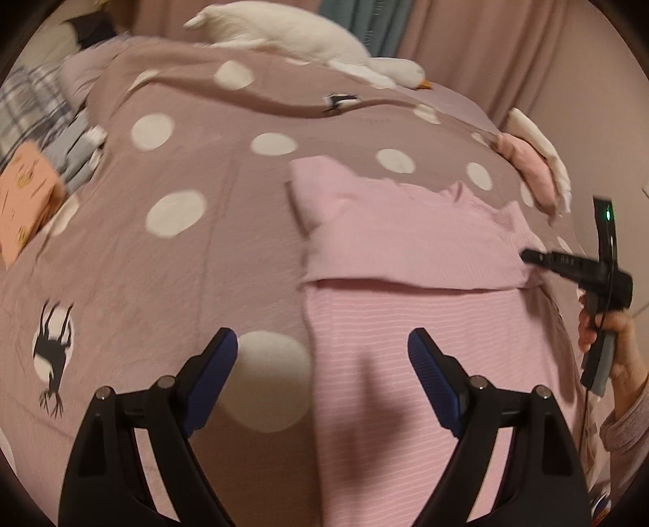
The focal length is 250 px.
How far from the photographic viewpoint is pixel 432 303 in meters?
0.213

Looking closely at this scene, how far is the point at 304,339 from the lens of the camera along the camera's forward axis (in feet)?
0.566

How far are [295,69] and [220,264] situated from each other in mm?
423

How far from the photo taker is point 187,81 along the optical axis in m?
0.281

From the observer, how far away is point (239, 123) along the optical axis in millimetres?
338

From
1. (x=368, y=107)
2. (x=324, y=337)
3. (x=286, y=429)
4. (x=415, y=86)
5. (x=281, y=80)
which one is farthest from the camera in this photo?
(x=415, y=86)

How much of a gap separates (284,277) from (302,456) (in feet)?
0.452

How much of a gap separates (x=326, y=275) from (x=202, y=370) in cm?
11.7

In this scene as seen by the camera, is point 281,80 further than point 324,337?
Yes

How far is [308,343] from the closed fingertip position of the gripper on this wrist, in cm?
4.7

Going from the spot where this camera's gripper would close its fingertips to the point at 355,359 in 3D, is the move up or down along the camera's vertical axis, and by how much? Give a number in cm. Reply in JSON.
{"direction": "down", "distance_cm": 3.2}

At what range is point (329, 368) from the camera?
159mm

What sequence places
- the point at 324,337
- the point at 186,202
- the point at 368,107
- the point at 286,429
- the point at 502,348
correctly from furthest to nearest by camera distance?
the point at 368,107 > the point at 186,202 > the point at 502,348 > the point at 324,337 > the point at 286,429

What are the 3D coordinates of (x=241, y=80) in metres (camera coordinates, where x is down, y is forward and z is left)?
(-0.308, 0.313, 0.139)

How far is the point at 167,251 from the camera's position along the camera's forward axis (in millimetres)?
193

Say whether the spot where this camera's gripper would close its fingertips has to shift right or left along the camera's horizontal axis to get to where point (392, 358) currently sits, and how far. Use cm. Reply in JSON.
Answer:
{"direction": "right", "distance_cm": 5.1}

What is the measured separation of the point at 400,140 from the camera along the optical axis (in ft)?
1.318

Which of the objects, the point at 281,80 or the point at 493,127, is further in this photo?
the point at 493,127

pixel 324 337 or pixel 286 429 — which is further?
pixel 324 337

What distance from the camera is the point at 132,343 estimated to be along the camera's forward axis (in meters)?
0.137

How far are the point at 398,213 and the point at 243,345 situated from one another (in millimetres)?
206

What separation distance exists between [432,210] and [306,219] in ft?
0.614

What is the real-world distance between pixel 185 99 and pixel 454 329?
490mm

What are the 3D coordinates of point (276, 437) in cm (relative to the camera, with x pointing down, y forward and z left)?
(10.8, 12.7, 3.1)

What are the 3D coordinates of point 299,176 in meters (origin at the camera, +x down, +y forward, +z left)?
(-0.089, 0.239, 0.027)

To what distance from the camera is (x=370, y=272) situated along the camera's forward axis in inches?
7.52

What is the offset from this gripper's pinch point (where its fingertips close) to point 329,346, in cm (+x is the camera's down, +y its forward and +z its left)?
(2.2, 3.7, -0.3)
